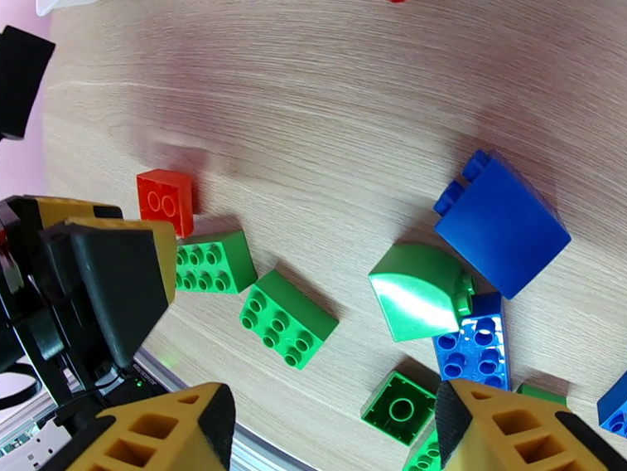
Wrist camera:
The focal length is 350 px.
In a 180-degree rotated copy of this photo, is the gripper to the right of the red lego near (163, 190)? no
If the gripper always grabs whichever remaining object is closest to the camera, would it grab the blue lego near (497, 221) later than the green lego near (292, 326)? no
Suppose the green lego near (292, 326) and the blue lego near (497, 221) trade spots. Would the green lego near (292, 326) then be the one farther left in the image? no
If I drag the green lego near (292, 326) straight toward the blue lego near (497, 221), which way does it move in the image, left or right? right
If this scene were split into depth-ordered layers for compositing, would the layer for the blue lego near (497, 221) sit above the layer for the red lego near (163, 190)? yes
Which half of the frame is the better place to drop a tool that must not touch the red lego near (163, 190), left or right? right
